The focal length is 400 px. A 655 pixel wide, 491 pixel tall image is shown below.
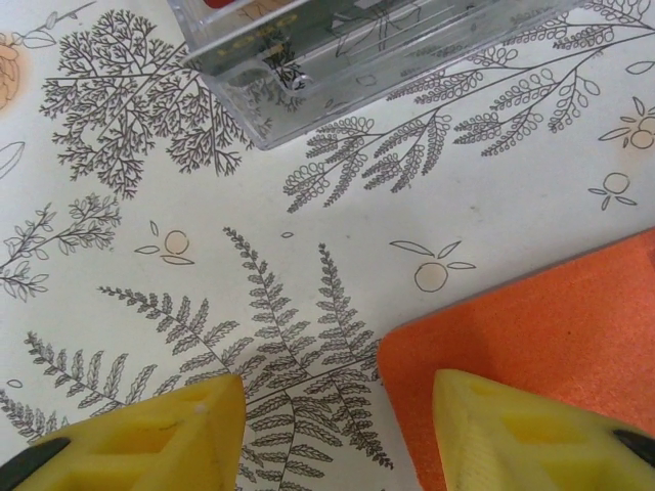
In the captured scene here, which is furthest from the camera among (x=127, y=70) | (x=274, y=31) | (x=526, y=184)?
(x=127, y=70)

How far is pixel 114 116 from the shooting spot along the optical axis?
0.12 metres

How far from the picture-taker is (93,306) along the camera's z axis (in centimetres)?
12.0

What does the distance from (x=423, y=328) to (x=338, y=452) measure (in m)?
0.04

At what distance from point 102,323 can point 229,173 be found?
0.195 feet

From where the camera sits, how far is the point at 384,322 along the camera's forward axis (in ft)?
0.35

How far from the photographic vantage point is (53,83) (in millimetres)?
128

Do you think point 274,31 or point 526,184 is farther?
point 526,184

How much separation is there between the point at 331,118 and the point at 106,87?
7.3 centimetres

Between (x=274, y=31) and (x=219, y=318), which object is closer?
(x=274, y=31)

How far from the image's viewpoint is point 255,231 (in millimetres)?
114

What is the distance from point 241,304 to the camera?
0.11m

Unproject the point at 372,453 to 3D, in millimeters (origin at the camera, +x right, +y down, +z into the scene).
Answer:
(11, 55, 105)

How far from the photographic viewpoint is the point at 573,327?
0.09 metres

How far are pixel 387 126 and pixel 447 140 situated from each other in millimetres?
17

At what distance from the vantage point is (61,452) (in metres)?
0.06

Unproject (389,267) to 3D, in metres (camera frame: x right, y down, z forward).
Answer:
(0.016, 0.006, 0.108)

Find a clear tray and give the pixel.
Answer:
(338,42)
